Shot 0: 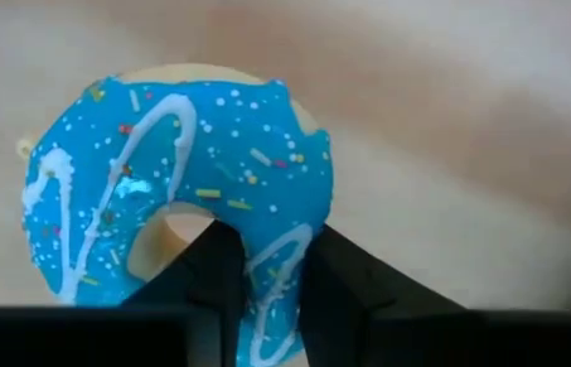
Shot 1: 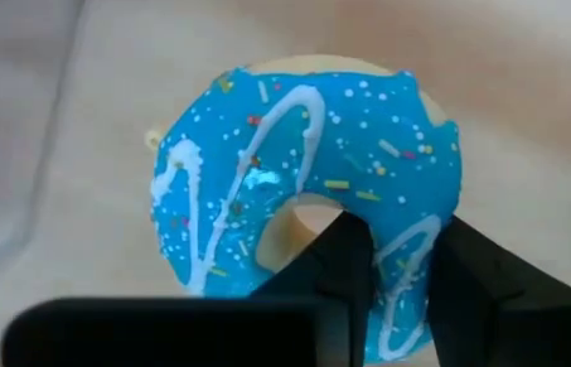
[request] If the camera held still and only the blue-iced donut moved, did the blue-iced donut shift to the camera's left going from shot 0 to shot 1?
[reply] no
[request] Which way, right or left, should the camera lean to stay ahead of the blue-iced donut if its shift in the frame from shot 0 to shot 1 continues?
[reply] right
